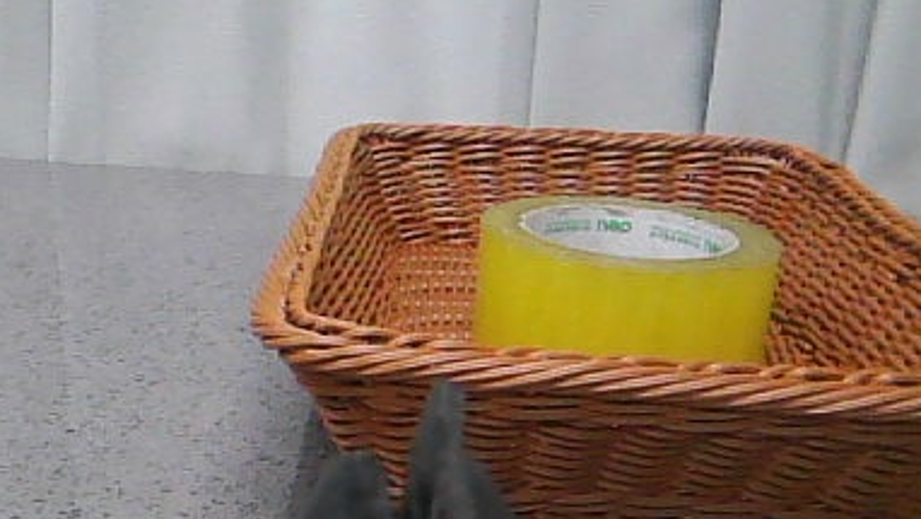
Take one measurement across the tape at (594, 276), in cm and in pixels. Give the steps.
Physical size ≈ 10.6 cm
Edges: (477, 266), (775, 288)
Size in the image = √((775 − 477)² + (288 − 266)²) = 299 px
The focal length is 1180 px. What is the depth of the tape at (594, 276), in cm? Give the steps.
Distance from the camera = focal length × physical size ÷ size in the image = 1180 × 10.6 ÷ 299 = 41.8 cm
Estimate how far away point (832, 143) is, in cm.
78.9
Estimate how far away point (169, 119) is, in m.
0.788
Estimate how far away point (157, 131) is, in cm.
79.1
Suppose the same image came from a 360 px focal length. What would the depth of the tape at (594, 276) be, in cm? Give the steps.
Distance from the camera = focal length × physical size ÷ size in the image = 360 × 10.6 ÷ 299 = 12.8 cm
